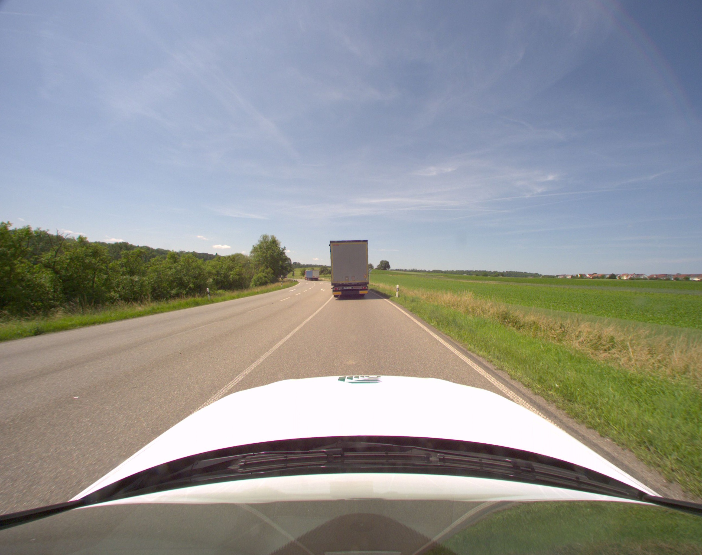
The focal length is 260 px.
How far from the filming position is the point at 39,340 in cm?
696

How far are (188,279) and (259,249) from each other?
4909 centimetres

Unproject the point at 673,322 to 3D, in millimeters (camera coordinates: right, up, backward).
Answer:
(20215, -2940, -16716)

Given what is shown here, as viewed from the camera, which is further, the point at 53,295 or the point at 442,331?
the point at 53,295

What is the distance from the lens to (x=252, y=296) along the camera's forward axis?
79.6 feet

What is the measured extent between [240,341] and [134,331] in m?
3.96

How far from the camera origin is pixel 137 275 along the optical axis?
72.7ft

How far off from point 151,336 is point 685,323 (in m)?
28.1

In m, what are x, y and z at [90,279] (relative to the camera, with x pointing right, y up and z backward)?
(-17.96, -0.22, -17.79)

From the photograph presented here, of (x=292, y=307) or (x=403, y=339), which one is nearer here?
(x=403, y=339)

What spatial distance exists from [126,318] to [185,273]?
1767 centimetres

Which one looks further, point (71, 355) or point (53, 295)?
point (53, 295)

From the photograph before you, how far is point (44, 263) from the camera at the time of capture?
15450mm

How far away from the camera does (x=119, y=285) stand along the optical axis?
21.1m

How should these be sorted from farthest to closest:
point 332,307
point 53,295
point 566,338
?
1. point 53,295
2. point 332,307
3. point 566,338

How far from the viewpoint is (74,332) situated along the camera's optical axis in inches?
319

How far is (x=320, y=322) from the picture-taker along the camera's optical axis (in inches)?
361

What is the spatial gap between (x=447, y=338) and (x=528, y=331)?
244 centimetres

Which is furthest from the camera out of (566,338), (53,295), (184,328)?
(53,295)

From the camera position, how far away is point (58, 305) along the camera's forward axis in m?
16.5

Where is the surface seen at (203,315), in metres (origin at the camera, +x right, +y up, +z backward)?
(-6.60, -1.70, -11.38)

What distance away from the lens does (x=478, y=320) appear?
8120 mm

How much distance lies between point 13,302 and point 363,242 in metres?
19.5
